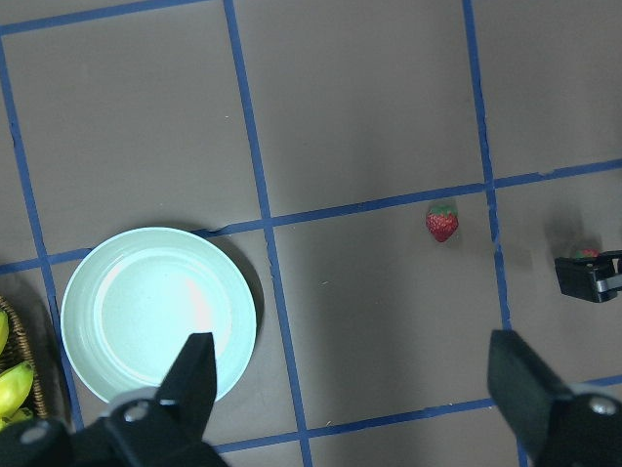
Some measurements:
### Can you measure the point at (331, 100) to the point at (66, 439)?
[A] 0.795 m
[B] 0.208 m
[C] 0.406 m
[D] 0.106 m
[C] 0.406 m

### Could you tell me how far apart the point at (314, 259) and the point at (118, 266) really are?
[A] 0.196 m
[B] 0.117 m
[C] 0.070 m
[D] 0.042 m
[A] 0.196 m

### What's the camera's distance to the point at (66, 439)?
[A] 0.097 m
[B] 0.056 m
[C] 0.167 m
[A] 0.097 m

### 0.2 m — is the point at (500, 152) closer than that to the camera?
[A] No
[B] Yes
[A] No

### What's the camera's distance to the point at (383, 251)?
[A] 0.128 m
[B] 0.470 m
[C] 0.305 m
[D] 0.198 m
[B] 0.470 m

